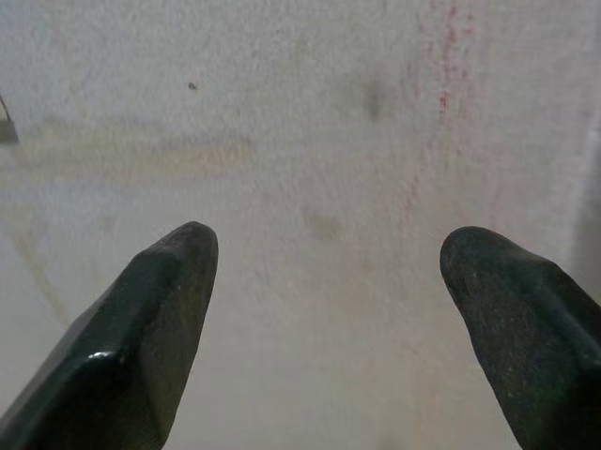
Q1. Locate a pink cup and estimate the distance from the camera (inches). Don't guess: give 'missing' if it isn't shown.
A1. missing

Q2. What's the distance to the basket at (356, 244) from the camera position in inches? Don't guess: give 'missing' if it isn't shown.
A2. missing

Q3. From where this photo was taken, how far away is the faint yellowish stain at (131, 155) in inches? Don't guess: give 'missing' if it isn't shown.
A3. ~6.8 inches

